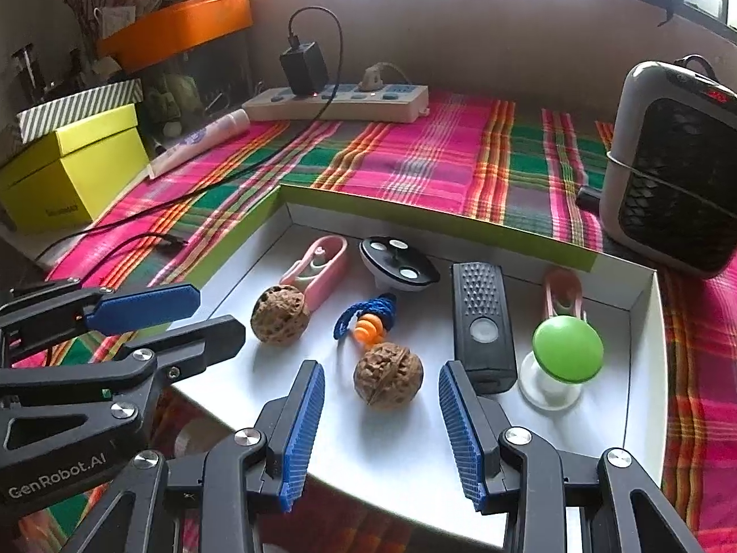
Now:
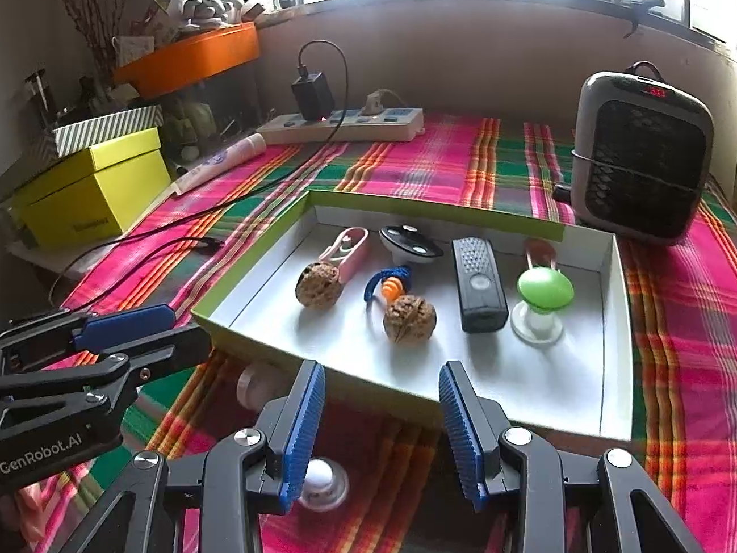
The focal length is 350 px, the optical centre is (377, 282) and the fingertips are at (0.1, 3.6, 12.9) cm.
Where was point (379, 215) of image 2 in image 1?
[363, 220]
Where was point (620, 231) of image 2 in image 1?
[655, 257]
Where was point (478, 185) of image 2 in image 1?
[488, 183]
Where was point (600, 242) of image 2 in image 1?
[637, 277]
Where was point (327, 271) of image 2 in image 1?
[289, 300]
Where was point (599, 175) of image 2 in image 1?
[639, 189]
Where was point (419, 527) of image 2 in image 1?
out of view
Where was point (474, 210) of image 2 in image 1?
[483, 225]
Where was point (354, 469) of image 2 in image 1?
out of view
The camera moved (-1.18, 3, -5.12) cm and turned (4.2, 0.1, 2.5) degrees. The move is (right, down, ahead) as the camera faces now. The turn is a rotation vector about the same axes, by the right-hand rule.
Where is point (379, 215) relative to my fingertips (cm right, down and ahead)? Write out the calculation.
Match in image 1: (363, 220)
Lens distortion: small
Without the rotation = (363, 220) rotated by (-4.2, -0.1, -2.5) degrees = (360, 247)
Parallax in y = 247 - 215 = 32 px
Pixels from centre = 247 - 282 = -35 px
Depth = (focal length * move down - pixels from centre * move ahead) / parallax = (350 * 3 - (-35) * (-5.12)) / 32 = (1050 - 179.2) / 32 = 870.8 / 32 = 27.2 cm
Right of the camera = (x - centre x) * depth / focal length = (379 - 377) * 27.2 / 350 = 0.2 cm
Down from the camera = (y - centre y) * depth / focal length = (215 - 282) * 27.2 / 350 = -5.2 cm
From the fingertips = (right, down, depth) - fingertips = (0.2, -5.2, 27.2) - (0.1, 3.6, 12.9) = (0.1, -8.8, 14.3) cm
If I closed now, would that point be between the fingertips? no
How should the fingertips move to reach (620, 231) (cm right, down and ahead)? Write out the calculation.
Match in image 1: (655, 257)
Lens distortion: too large to triangulate
Depth ~ 23.5 cm
Right of the camera ~ 20.0 cm
Down from the camera ~ -4.2 cm
From the fingertips = (right, down, depth) - fingertips = (20.0, -4.2, 23.5) - (0.1, 3.6, 12.9) = (19.9, -7.8, 10.6) cm
If I closed now, would that point be between the fingertips? no
